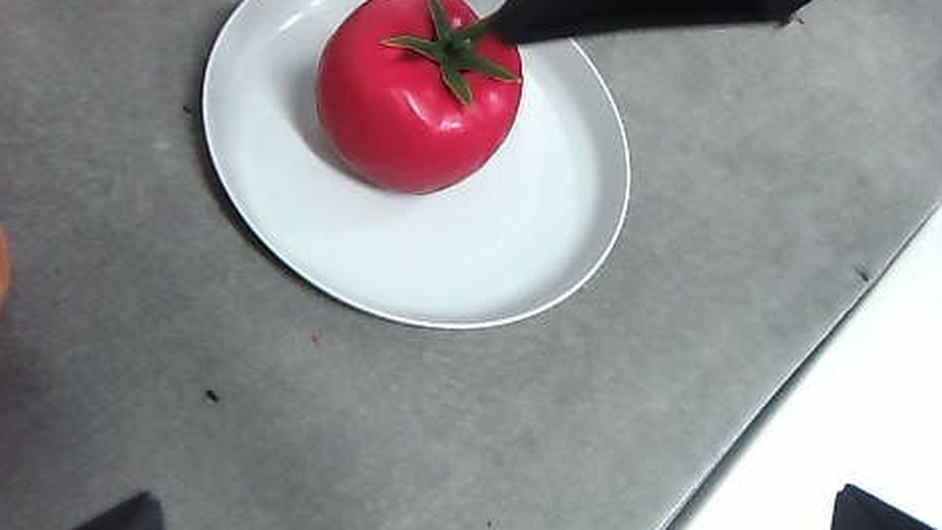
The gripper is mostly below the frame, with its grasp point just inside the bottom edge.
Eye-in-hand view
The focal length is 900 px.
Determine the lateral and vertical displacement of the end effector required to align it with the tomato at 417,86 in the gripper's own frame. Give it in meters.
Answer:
Left 0.032 m and up 0.026 m
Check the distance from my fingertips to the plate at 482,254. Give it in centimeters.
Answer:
26.9 cm
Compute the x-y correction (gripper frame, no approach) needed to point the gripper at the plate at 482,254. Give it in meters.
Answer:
Left 0.009 m and down 0.048 m
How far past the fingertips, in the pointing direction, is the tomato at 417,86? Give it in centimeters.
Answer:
23.7 cm
